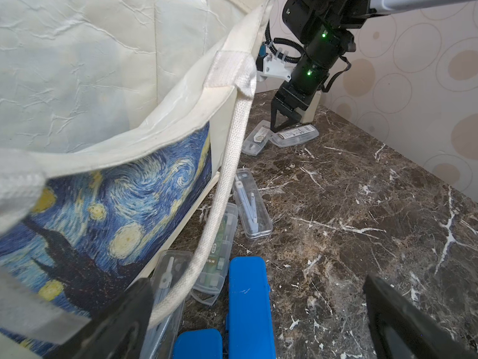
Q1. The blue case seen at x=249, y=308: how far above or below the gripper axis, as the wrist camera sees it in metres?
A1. Down: 0.161 meters

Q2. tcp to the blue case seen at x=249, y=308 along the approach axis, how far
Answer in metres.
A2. Roughly 0.091 meters

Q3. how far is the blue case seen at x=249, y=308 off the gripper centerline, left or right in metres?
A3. Left: 0.010 meters

